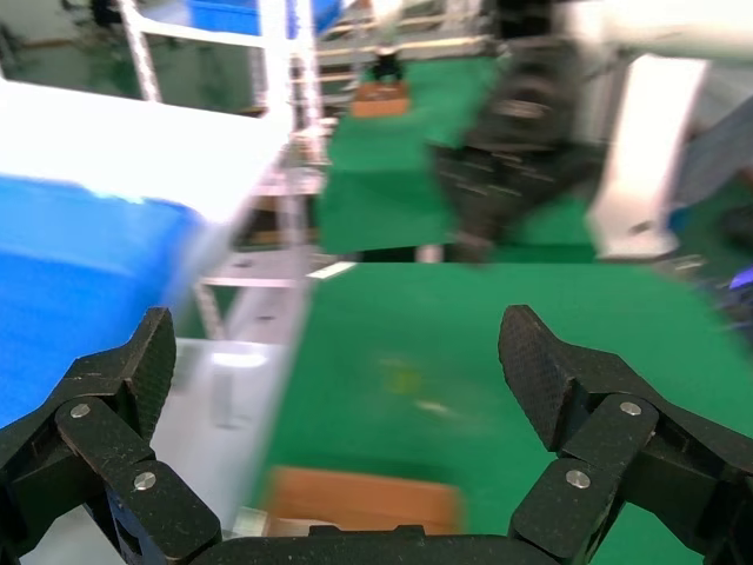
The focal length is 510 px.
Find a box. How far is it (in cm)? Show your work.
Position in the image: (359, 503)
Opposite edges: (267, 501), (459, 501)
Apparent span = 459 - 267 = 192 px
Real span ≈ 20.5 cm
Distance from the camera = focal length × real span / apparent span = 510 × 20.5 / 192 = 54.5 cm
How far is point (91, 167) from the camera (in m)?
0.654
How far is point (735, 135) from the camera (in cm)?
178.3
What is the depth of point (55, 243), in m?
0.468
